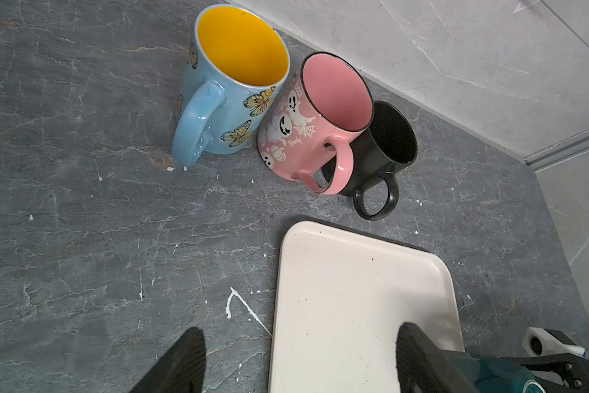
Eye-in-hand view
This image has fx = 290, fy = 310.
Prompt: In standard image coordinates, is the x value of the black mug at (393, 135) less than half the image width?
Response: no

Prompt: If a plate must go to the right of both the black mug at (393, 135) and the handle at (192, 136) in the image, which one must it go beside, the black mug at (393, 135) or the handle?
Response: the black mug

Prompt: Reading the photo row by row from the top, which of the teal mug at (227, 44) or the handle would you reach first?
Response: the teal mug

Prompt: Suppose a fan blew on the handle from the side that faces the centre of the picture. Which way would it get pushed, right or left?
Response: left

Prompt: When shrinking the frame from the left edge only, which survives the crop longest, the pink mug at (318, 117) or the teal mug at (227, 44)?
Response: the pink mug

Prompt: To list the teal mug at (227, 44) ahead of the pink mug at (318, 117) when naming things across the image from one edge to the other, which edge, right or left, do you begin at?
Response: left

